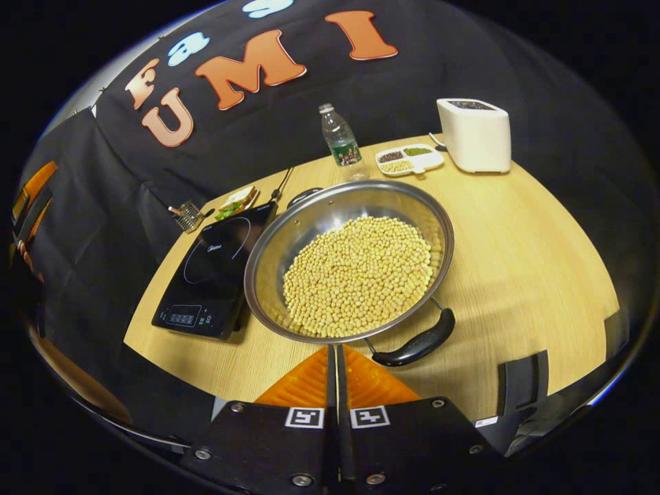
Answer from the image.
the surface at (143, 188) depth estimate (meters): 0.729
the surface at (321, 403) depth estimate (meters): 0.071
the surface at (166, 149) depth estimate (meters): 0.652
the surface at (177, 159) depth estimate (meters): 0.697
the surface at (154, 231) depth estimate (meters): 0.896
